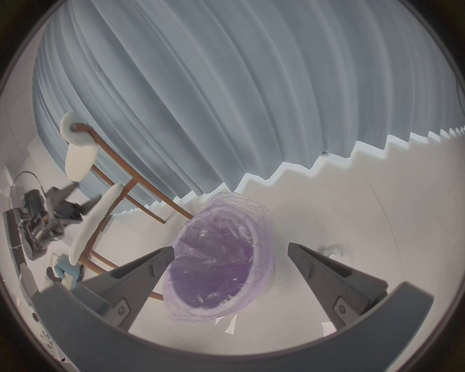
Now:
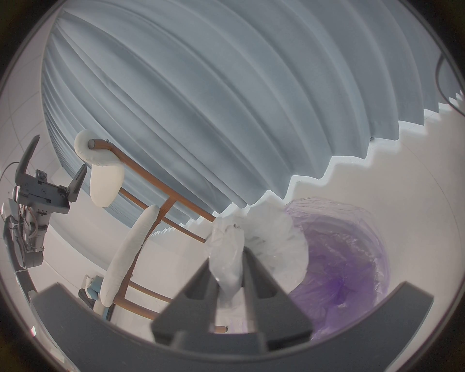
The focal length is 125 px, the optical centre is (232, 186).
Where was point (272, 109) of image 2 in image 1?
[228, 114]
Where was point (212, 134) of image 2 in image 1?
[177, 127]
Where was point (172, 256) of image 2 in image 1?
[135, 235]
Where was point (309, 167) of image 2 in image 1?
[257, 168]
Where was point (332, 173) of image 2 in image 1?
[279, 176]
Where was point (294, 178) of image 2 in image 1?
[247, 175]
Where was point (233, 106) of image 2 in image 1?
[197, 106]
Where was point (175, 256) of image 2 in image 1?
[138, 235]
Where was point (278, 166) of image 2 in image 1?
[231, 163]
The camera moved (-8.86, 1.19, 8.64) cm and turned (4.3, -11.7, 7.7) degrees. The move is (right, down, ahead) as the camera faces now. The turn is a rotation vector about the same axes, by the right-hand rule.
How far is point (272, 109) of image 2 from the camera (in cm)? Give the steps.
In image 1: (228, 114)
Lens distortion: too large to triangulate
Depth by eye ≈ 35.1 cm
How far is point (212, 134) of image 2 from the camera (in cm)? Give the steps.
In image 1: (177, 127)
Lens distortion: too large to triangulate
Depth by eye ≈ 48.9 cm
